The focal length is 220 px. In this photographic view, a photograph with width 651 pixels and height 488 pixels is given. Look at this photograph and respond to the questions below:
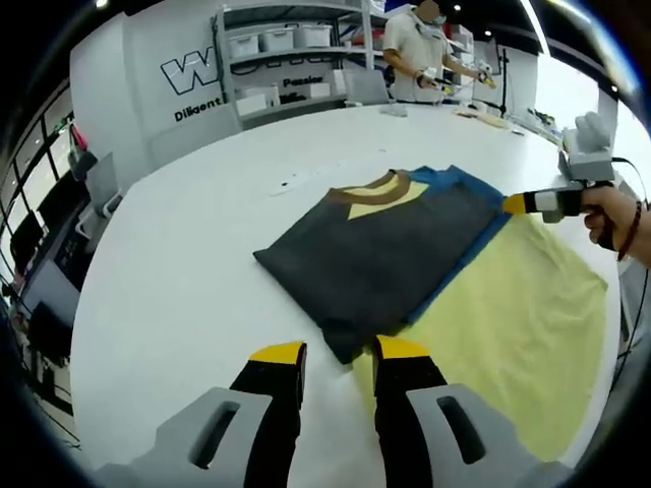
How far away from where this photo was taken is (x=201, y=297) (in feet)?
0.626

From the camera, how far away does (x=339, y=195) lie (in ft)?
0.934

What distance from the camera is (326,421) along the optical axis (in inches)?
4.29

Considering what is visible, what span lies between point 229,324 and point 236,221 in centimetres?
15.8

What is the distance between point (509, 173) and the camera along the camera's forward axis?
348 mm

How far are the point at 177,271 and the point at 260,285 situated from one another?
0.126 m

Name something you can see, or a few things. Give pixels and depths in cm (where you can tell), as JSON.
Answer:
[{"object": "pale yellow template", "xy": [508, 324], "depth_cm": 13.5}, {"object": "folded garment", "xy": [391, 255], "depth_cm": 20.4}, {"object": "person", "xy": [417, 52]}, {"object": "white table", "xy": [183, 296], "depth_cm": 19.2}]

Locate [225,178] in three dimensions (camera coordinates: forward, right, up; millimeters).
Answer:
(399, -220, 137)

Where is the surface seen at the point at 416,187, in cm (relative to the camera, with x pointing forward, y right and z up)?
(29.4, 12.7, 8.3)

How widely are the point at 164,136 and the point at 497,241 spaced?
1094 mm

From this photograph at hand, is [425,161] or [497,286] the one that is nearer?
[497,286]

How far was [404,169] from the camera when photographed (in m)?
0.352

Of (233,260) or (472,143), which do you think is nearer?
(233,260)

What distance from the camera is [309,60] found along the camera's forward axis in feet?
6.282

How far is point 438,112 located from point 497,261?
3.440 ft

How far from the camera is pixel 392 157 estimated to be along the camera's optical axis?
39.6cm

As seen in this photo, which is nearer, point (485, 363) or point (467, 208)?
point (485, 363)

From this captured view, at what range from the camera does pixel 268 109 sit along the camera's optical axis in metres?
1.586
